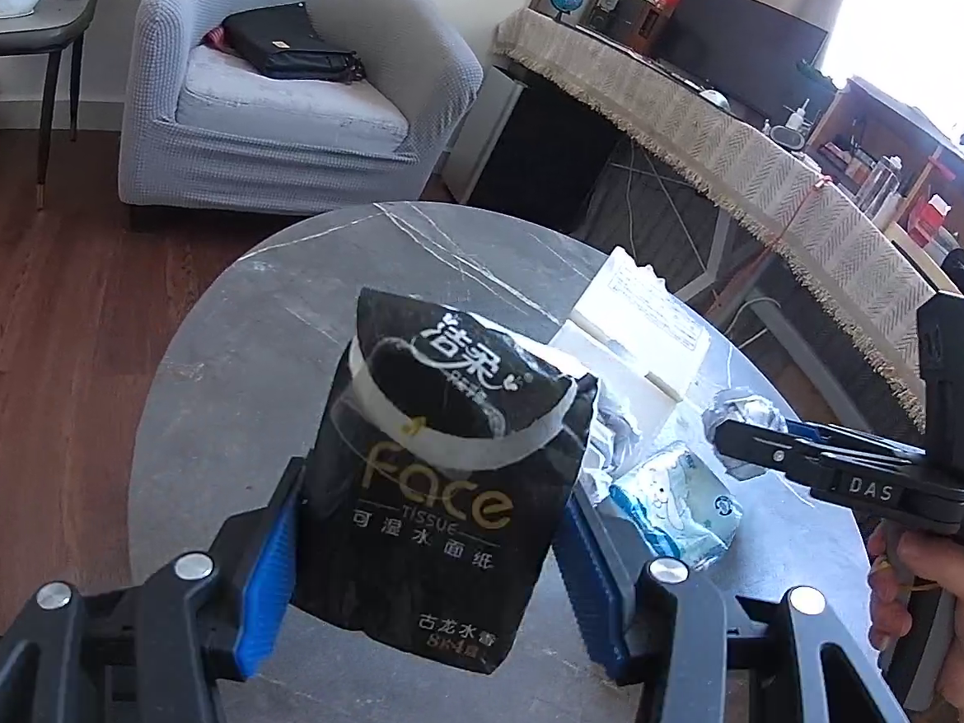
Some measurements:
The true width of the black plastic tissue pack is 0.053 m.
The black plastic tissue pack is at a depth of 0.097 m.
